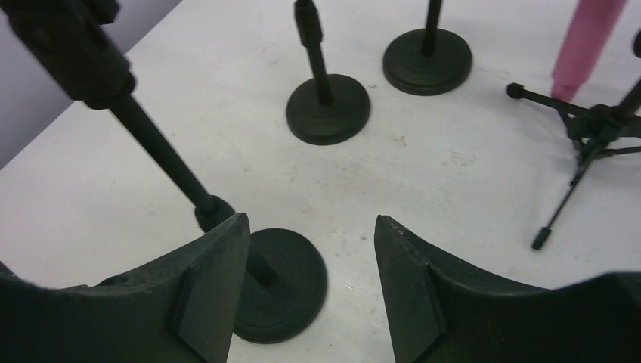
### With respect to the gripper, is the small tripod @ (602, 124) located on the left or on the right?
right

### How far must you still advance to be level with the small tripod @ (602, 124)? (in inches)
5.3 in

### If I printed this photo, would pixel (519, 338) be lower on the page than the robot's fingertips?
yes

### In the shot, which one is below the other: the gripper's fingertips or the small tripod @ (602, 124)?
the gripper's fingertips

